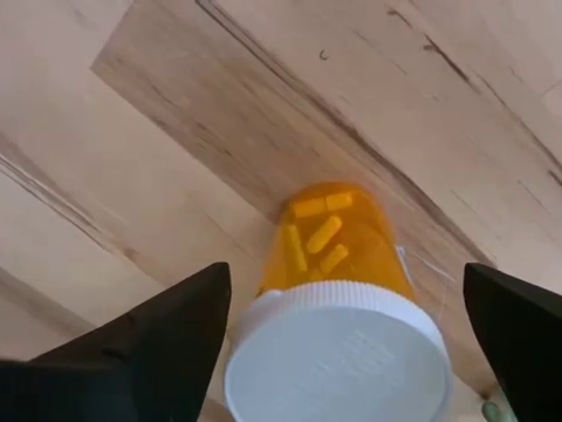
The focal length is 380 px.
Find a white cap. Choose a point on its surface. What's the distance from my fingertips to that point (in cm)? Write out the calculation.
Where the fingertips would meet: at (354, 276), depth ≈ 10.9 cm
White cap: at (340, 356), depth ≈ 7.0 cm
Ahead = object depth - fingertip depth = 7.0 - 10.9 = -3.9 cm
Right of the fingertips ≈ -0.6 cm
Down from the fingertips ≈ 0.8 cm
Distance = √(ahead² + right² + down²) = √((-3.9)² + (-0.6)² + 0.8²) = 4.0 cm
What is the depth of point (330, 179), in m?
0.123
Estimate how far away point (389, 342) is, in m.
0.069
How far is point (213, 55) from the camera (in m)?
0.108
